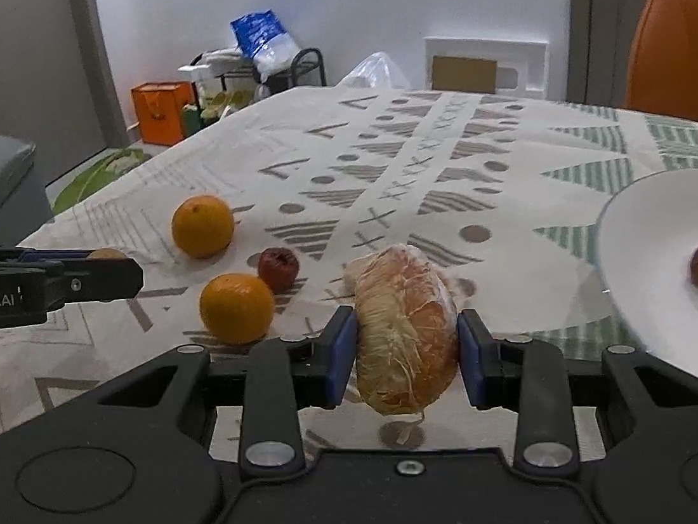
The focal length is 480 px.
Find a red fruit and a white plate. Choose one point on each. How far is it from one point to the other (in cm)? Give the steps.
Red fruit: at (278, 268), depth ≈ 25.3 cm
White plate: at (681, 203), depth ≈ 25.9 cm
Gap across the image ≈ 24.3 cm
Depth gap = 25.9 - 25.3 = 0.6 cm
Straight-line distance = √(gap across the image² + depth gap²) = √(24.3² + 0.6²) = 24.3 cm
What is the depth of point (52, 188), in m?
2.079
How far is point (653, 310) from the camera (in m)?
0.214
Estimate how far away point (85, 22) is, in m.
2.046
